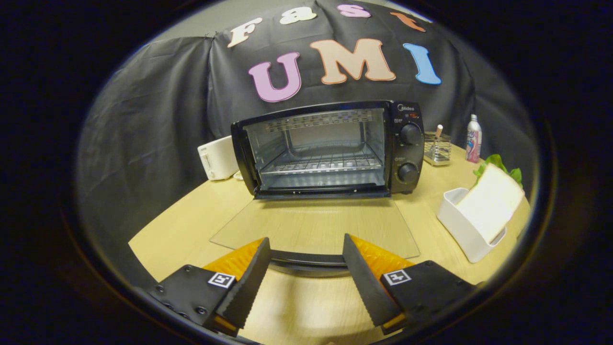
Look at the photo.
Which is further into the scene, the oven near (330, 148) or the point at (415, 194)?
The oven near (330, 148).
Does the point at (276, 165) lie beyond 20 centimeters of the camera? Write 1 for yes and 0 for no.
1
checking depth order, the point at (211, 177) or the point at (255, 103) nearer the camera?
The point at (211, 177).
Estimate, in the real 3D scene, the distance from the point at (211, 177) to the oven near (330, 148). A rough figure will do.
About 45 centimeters.
What's farther from the viewpoint: the point at (335, 210) or the point at (407, 236)?
The point at (335, 210).
